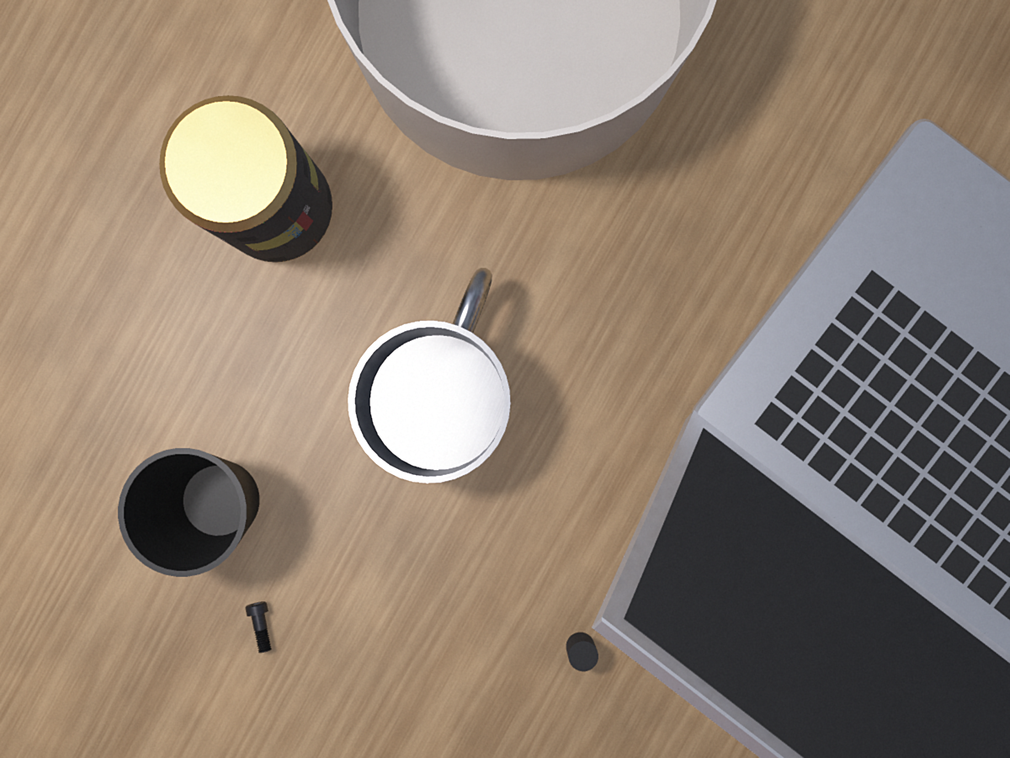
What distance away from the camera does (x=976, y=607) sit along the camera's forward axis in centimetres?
64.7

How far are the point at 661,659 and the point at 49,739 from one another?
38.4 centimetres

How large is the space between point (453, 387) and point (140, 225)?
0.206 metres

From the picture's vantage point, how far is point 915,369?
25.55 inches

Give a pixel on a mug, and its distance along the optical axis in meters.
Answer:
[432,395], 0.658 meters

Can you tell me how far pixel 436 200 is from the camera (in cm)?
66.5

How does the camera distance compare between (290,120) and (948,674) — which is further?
(290,120)

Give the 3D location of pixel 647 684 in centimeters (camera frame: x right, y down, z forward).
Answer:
(8.2, 17.6, 65.8)

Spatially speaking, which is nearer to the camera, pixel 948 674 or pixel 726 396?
pixel 948 674

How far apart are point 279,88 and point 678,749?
1.473ft

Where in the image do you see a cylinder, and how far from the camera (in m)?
(582, 652), 0.632 m

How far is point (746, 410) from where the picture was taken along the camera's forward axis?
2.131 ft

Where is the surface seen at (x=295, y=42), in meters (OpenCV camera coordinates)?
(-0.123, -0.197, 0.667)

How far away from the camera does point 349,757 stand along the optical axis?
65.7 cm

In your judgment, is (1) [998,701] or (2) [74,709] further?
(2) [74,709]

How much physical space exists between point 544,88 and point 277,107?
0.157 meters

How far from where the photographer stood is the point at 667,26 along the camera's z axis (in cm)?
66.3

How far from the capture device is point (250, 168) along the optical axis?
54.2 centimetres

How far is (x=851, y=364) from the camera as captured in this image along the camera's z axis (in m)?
0.649
